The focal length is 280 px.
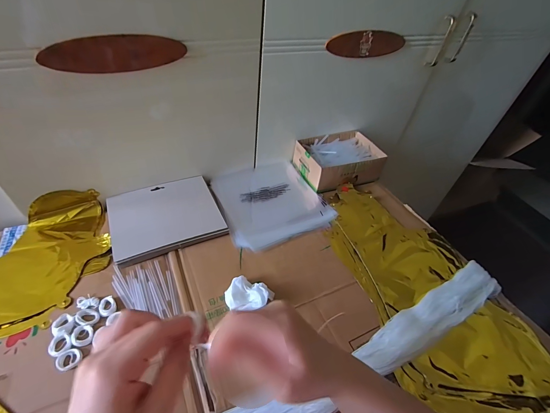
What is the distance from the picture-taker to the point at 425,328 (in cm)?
42.4

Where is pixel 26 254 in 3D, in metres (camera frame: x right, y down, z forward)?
(-0.423, 0.082, 0.466)

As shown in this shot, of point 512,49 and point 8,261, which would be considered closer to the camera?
point 8,261

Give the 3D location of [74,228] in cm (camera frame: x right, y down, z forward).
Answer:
(-37.3, 4.0, 51.0)

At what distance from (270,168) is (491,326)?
520 millimetres

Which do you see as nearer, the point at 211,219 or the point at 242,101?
the point at 211,219

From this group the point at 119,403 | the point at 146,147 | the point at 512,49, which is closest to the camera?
the point at 119,403

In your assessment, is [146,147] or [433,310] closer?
[433,310]

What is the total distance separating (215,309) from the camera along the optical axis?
42.6 cm

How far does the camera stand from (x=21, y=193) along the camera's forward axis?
1.613ft

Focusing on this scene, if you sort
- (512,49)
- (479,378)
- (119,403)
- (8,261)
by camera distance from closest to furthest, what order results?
(119,403)
(479,378)
(8,261)
(512,49)

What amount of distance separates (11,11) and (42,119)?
0.524 m

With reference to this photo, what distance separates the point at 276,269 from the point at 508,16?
50.12 inches

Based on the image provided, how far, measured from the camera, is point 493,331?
0.458 m

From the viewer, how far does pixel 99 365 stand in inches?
6.43

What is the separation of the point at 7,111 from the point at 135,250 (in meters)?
0.327

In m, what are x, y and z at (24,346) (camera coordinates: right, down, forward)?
(-0.335, 0.187, 0.366)

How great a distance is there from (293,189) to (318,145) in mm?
142

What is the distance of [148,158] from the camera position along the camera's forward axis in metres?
0.668

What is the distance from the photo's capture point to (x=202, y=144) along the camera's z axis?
0.710 metres

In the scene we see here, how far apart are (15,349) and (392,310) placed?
21.40 inches

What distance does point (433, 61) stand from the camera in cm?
67.1

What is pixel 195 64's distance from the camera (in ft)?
2.136
